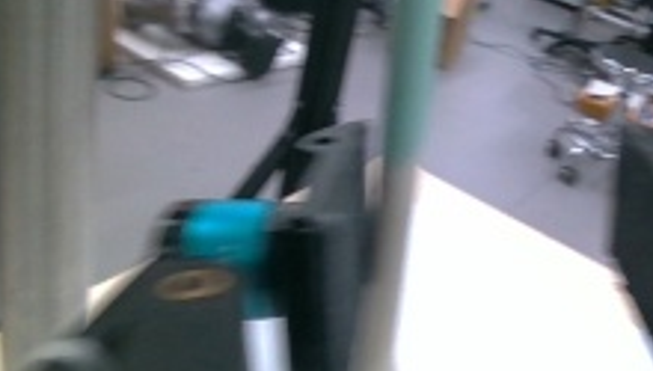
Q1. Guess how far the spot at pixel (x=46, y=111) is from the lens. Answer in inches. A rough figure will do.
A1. 5 in

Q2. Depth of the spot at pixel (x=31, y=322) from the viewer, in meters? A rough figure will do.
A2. 0.15 m

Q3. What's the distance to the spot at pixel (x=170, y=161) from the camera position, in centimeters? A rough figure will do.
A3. 186 cm

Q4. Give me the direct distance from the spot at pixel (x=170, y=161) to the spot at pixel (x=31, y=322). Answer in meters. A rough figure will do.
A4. 1.75 m

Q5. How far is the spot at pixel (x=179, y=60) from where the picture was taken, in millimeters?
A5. 2381 mm

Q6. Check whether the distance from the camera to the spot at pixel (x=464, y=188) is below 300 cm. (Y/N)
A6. Y

